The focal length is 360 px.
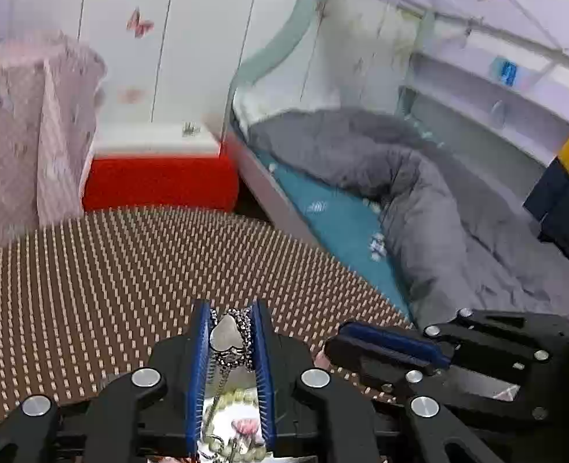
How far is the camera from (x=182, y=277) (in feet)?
1.294

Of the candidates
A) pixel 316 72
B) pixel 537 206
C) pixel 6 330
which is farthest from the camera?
pixel 316 72

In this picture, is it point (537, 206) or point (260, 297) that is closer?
point (260, 297)

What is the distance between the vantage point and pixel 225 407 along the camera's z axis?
0.273m

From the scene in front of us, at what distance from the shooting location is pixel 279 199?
130.7 centimetres

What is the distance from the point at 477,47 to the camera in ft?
5.280

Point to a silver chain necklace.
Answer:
[229, 336]

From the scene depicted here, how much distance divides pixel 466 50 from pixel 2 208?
90.06 inches

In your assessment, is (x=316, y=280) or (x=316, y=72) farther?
(x=316, y=72)

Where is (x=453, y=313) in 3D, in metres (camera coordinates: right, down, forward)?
(0.387, 0.183, 0.733)

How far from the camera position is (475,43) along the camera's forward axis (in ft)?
5.296

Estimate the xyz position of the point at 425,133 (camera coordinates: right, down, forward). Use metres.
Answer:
(0.885, -0.588, 2.034)

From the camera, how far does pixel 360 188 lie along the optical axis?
4.336 ft

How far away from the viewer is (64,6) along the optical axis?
1089 mm

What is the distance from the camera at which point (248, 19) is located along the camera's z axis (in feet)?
4.945

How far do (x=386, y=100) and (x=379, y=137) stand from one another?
0.687m

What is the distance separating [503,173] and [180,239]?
1.714 meters

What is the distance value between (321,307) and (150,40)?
149.3cm
